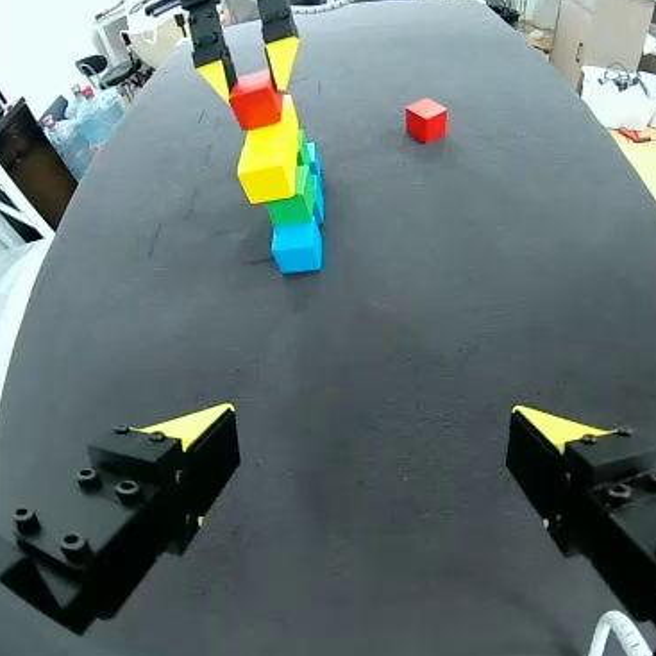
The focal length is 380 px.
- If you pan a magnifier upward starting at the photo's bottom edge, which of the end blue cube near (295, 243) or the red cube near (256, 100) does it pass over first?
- the end blue cube
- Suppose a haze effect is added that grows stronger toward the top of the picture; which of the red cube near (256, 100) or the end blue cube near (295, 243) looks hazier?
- the red cube
